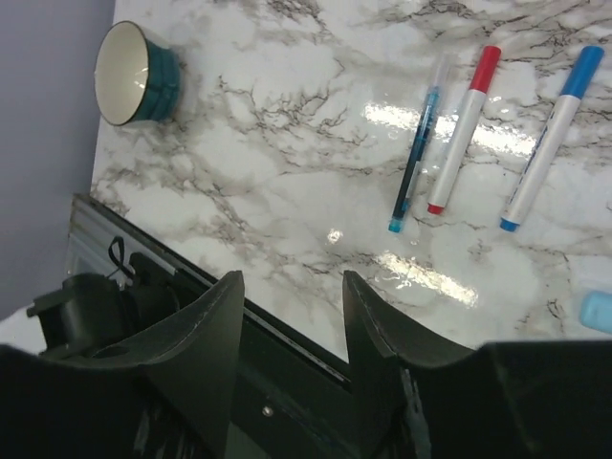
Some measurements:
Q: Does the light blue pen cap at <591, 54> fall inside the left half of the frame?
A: no
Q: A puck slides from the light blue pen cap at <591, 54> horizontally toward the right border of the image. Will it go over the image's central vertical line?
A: no
